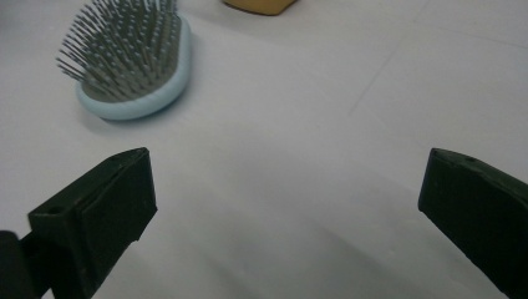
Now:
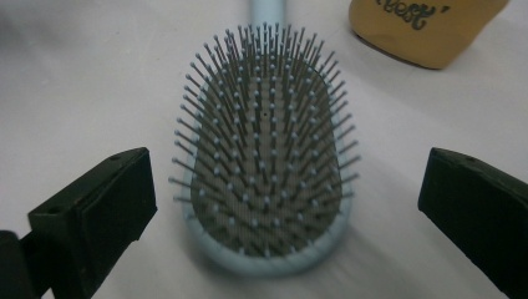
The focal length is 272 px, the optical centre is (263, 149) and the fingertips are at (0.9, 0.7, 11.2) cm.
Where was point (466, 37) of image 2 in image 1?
out of view
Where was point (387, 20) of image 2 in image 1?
out of view
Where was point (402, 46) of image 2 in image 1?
[246, 1]
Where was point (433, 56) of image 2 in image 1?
[267, 4]
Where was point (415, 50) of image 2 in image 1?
[254, 1]
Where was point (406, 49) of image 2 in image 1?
[249, 2]
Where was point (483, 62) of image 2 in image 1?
[309, 8]
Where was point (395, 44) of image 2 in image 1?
[241, 0]
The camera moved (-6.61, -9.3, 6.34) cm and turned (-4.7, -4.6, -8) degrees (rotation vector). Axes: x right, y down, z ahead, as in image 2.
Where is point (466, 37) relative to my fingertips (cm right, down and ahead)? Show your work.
Match in image 1: out of view, so can't triangulate
Estimated depth ≈ 14.9 cm
Right of the camera = (x - centre x) · depth / focal length = (466 - 263) · 14.9 / 272 = 11.1 cm
Down from the camera = (y - centre y) · depth / focal length = (37 - 149) · 14.9 / 272 = -6.1 cm
Offset = (right, down, depth) - fingertips = (11.1, -6.1, 14.9) - (0.9, 0.7, 11.2) = (10.2, -6.8, 3.7) cm
Between the fingers? no
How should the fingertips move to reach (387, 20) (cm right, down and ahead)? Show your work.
Match in image 1: out of view, so can't triangulate
Estimated depth ≈ 16.0 cm
Right of the camera ≈ 7.4 cm
Down from the camera ≈ -7.7 cm
Offset = (right, down, depth) - fingertips = (7.4, -7.7, 16.0) - (0.9, 0.7, 11.2) = (6.5, -8.4, 4.8) cm
Between the fingers? no
